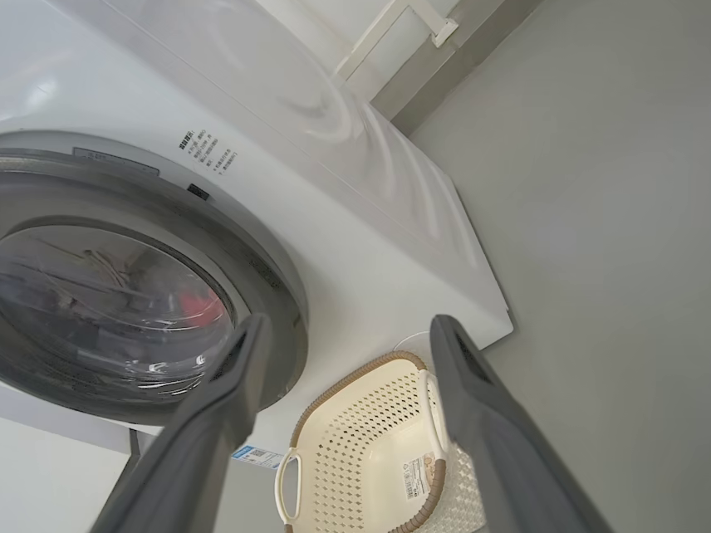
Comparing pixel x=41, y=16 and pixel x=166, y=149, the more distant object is pixel x=166, y=149.
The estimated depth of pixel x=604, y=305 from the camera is 50 centimetres.
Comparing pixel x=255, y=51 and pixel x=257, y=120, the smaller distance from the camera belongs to pixel x=257, y=120.
